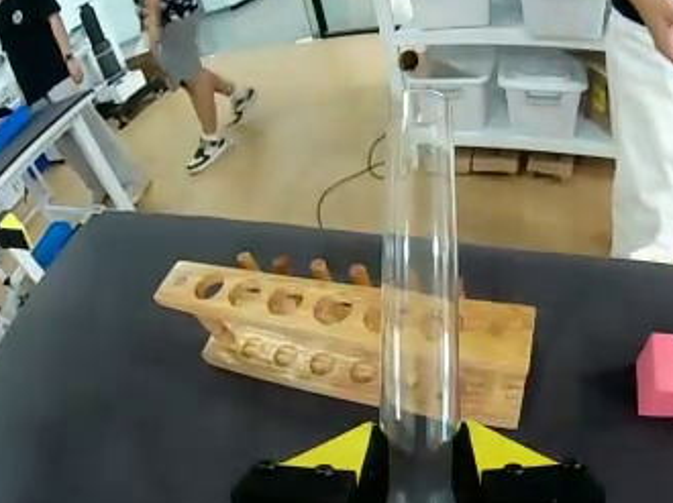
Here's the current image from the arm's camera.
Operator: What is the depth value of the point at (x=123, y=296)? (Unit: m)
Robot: Approximately 0.428 m.
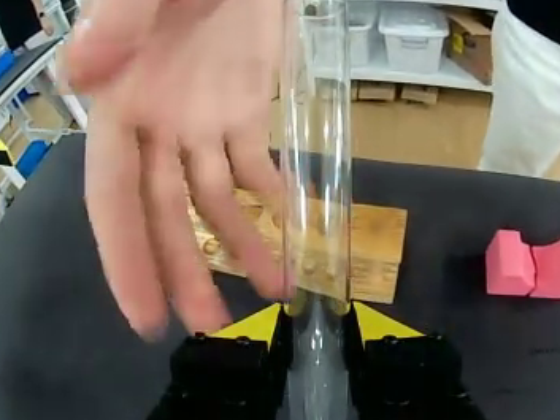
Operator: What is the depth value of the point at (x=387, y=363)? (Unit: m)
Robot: Approximately 0.073 m.
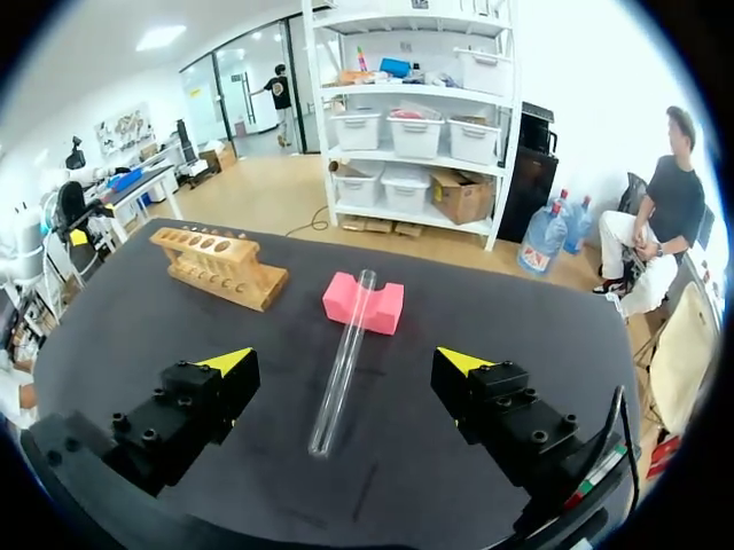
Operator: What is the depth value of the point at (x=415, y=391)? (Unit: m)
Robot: Approximately 0.205 m.
